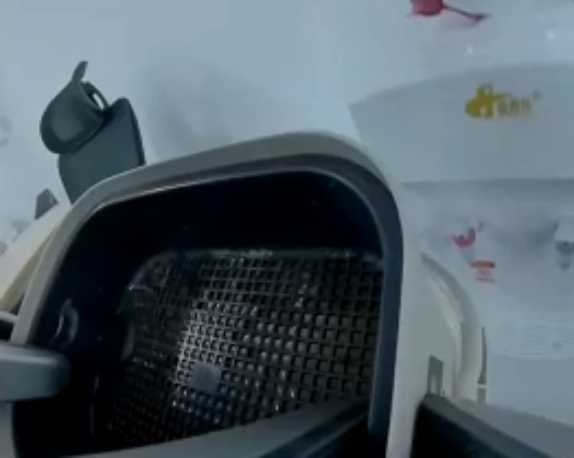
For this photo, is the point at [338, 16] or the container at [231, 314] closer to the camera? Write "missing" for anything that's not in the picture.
The container at [231, 314].
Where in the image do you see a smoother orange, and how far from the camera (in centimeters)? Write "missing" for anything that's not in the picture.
missing
